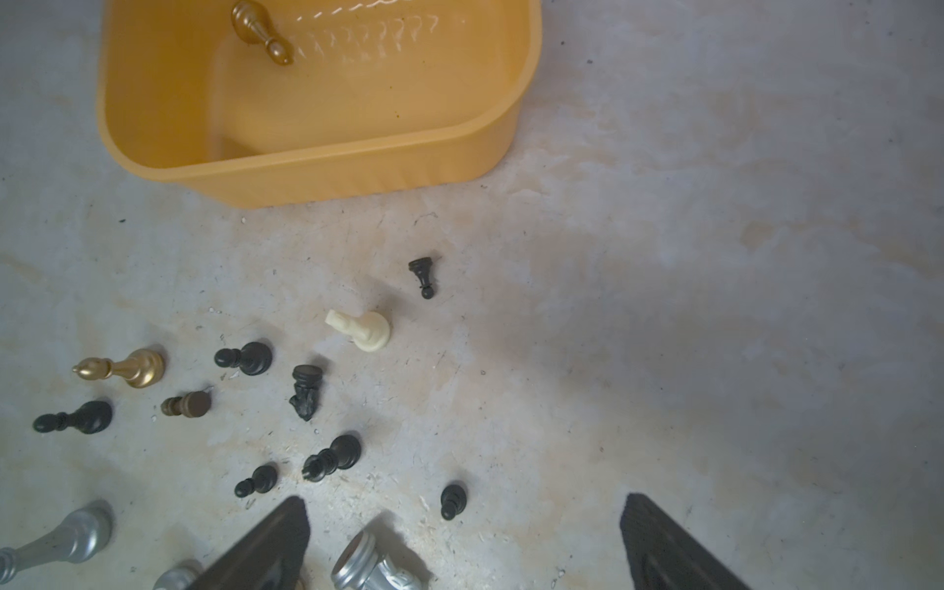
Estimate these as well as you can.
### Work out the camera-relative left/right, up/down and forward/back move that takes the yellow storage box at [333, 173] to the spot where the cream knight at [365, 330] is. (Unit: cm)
right by 1.8 cm; down by 8.3 cm; forward by 0.1 cm

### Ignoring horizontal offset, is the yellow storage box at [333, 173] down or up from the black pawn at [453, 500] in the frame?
up

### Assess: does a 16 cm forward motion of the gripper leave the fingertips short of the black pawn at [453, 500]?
no

